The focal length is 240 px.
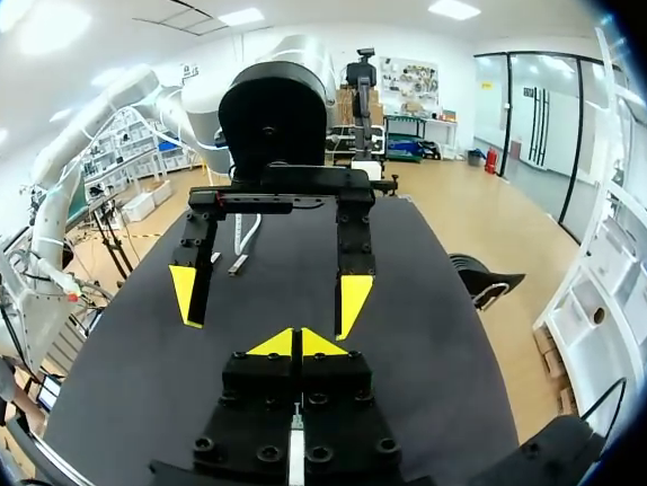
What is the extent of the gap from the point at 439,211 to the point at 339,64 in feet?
8.640

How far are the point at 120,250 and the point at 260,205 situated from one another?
1.577 metres

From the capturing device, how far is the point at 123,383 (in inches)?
8.00

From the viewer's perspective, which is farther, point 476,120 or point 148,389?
point 476,120

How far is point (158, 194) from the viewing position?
8.700ft

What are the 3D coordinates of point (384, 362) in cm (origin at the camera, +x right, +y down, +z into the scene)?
(7.9, 14.9, 26.5)

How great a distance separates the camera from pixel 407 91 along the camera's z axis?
10.349 feet

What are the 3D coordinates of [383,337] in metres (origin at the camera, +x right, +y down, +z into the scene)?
(0.083, 0.127, 0.296)

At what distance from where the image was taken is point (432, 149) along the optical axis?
343.0 centimetres

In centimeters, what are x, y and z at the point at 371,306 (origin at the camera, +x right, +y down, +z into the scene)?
(7.2, 9.4, 34.3)

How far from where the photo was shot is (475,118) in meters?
3.341

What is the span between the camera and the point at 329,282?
38.8 cm

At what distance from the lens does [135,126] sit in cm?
335.3

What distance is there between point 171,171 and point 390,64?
176.67 inches

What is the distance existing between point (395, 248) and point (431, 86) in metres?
4.089

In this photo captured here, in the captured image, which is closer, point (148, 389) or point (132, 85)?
point (148, 389)

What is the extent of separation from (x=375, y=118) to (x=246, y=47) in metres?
2.329

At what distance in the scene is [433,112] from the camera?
3.332 metres

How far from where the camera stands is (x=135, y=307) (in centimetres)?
33.0

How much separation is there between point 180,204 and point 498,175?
4.869 metres

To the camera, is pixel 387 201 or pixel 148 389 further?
pixel 387 201

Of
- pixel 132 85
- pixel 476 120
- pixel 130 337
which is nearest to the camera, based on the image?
pixel 130 337

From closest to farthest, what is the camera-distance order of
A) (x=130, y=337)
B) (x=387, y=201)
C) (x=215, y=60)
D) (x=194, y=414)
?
(x=194, y=414) < (x=130, y=337) < (x=387, y=201) < (x=215, y=60)
